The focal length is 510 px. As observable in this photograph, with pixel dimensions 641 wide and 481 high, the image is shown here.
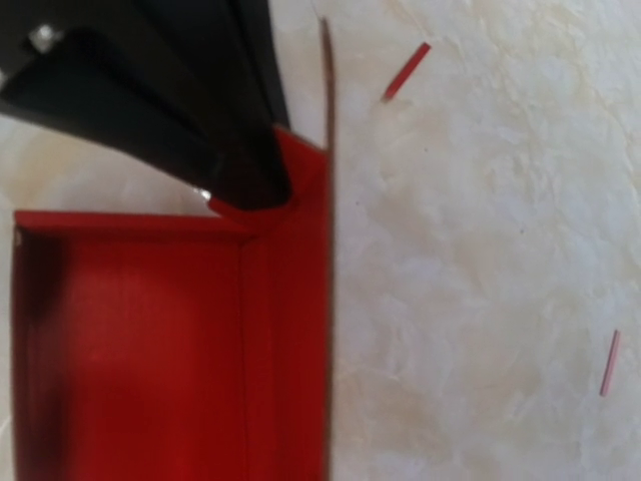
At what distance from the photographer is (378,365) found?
20.2 centimetres

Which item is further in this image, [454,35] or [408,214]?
[454,35]

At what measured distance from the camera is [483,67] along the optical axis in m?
0.237

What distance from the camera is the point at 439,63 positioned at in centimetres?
23.0

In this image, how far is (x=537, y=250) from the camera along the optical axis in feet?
0.764

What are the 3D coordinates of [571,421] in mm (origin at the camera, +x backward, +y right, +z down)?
(-228, 126, 89)

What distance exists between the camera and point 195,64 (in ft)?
0.244

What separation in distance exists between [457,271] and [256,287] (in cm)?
8.9

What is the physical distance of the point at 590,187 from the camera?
0.815 ft

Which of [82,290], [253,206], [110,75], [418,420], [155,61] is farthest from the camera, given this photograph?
[418,420]

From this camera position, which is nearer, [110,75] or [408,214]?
[110,75]

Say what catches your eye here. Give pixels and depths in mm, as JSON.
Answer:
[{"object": "tray floor", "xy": [140, 341], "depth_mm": 175}, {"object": "marbled tabletop", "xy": [406, 71], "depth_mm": 224}]

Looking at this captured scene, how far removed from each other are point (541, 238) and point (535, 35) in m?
0.111

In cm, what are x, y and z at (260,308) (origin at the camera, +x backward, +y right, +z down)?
(-18.4, -2.0, 2.4)

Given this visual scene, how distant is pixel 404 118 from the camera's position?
0.220 metres

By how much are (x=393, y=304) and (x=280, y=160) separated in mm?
114

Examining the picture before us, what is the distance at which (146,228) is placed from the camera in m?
0.169

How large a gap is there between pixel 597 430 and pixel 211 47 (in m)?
0.257
